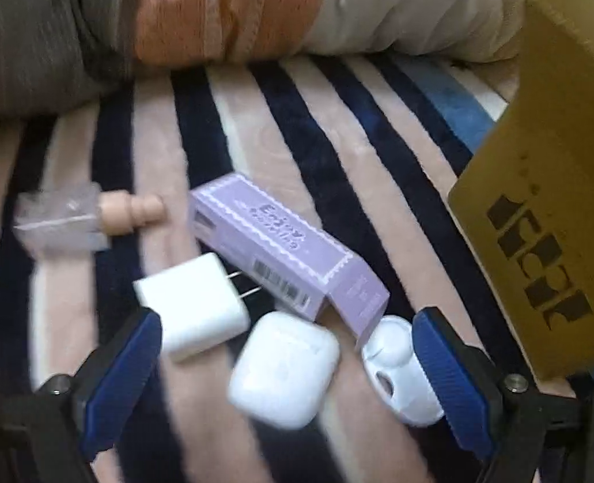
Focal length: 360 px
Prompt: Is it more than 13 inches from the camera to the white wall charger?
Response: No

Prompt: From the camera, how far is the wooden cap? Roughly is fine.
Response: 7 inches

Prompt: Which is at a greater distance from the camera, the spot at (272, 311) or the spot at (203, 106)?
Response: The spot at (203, 106)

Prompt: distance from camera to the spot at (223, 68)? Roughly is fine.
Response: 11 inches

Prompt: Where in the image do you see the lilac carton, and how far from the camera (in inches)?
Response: (283, 258), 6 inches

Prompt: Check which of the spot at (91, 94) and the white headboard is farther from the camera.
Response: The camera can't see the white headboard from here.

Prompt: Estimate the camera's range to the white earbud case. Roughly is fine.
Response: 6 inches

